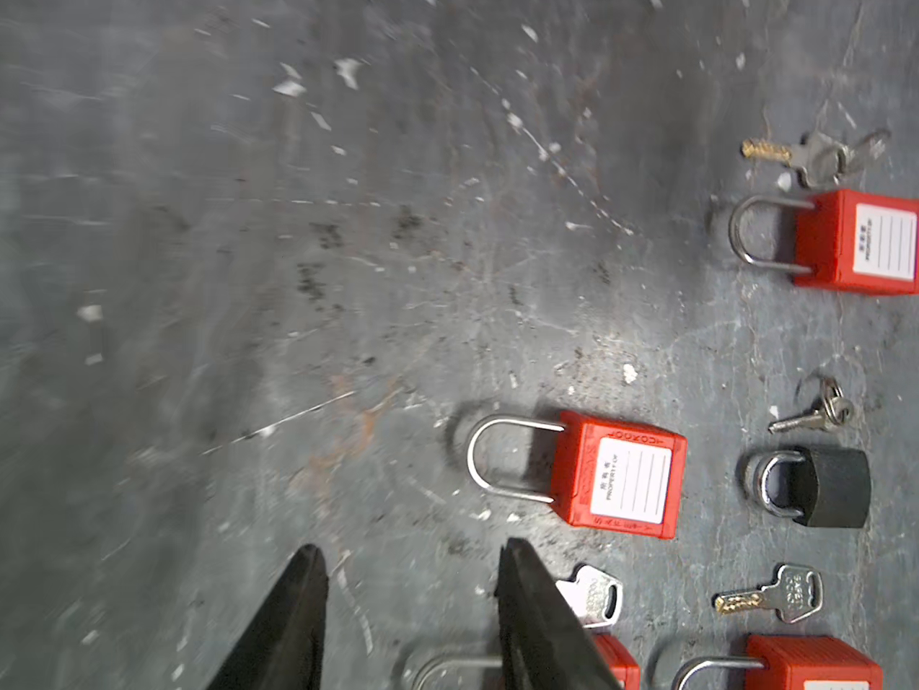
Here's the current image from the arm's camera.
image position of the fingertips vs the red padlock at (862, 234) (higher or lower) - Lower
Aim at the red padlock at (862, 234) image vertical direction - Up
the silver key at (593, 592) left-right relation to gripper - Right
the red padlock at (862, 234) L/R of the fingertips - Right
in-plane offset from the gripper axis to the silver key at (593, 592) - 8 cm to the right, then 11 cm down
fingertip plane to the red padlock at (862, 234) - 13 cm
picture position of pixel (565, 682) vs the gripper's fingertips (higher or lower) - Lower
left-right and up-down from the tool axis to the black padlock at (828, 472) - 18 cm to the right, then 7 cm down
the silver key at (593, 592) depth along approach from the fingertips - 7 cm
